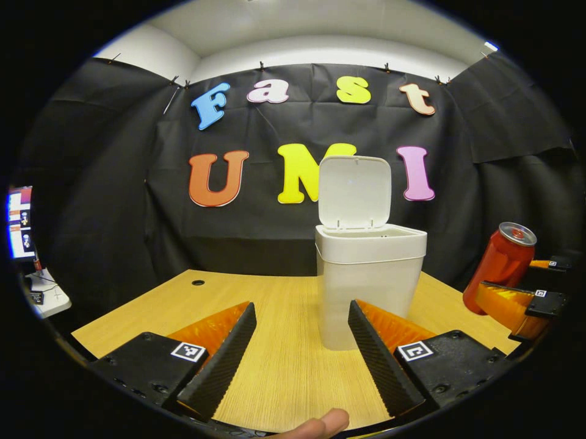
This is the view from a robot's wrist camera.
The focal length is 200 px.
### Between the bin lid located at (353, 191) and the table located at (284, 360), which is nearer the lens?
The table.

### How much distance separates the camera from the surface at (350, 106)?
786 mm.

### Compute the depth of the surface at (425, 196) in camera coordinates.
727 mm.

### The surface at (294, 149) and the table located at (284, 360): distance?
828 mm.

